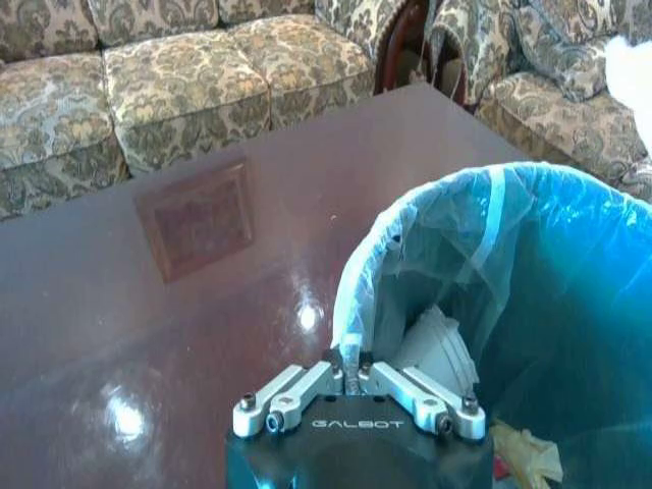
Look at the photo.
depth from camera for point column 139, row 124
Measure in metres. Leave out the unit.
1.122
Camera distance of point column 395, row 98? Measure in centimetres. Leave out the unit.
116.2
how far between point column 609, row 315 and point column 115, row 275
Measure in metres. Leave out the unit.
0.774
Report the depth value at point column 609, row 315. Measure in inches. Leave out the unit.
10.5
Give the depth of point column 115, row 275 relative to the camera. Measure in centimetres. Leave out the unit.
66.9
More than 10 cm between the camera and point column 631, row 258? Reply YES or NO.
YES
